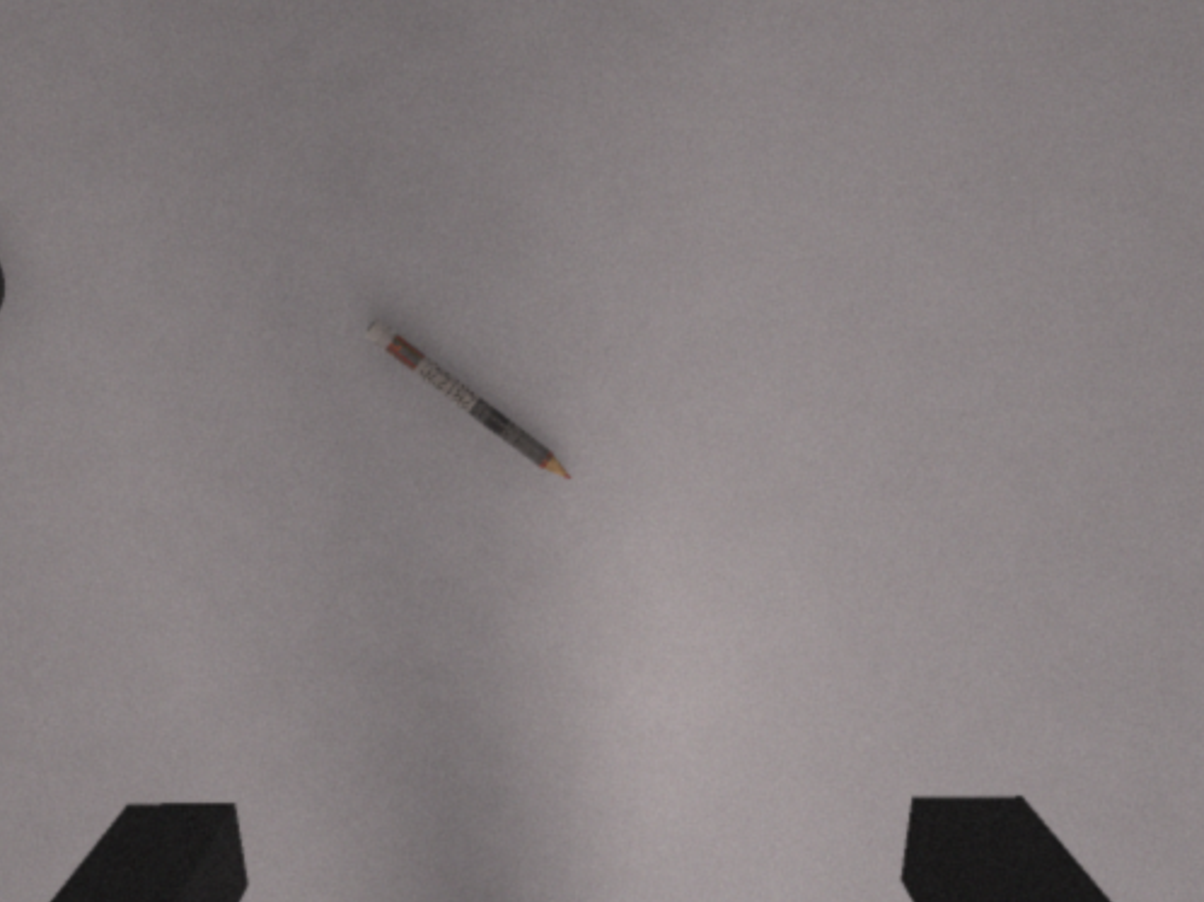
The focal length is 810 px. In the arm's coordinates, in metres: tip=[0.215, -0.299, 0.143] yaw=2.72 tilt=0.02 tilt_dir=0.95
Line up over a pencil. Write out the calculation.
Pencil: pixel (462, 397)
Where the gripper would land: (568, 432)
Gap right in the picture ≈ -0.039 m
Gap up in the picture ≈ 0.016 m
Picture right, in the arm's axes = (cos(yaw), sin(yaw)) = (cos(2.72), sin(2.72)) = (-0.912, 0.409)
Picture up, in the arm's axes = (-sin(yaw), cos(yaw)) = (-0.409, -0.912)
Move = gap right · picture right + gap up · picture up = -0.039 · (-0.912, 0.409) + 0.016 · (-0.409, -0.912) = (0.029, -0.031) m
Target = tip + move = (0.215, -0.299) + (0.029, -0.031) = (0.244, -0.330) m
Length of the move = √(0.029² + (-0.031)²) = 0.042 m
Lined up already (within 0.02 m)? 0.042 ≥ 0.02, so no
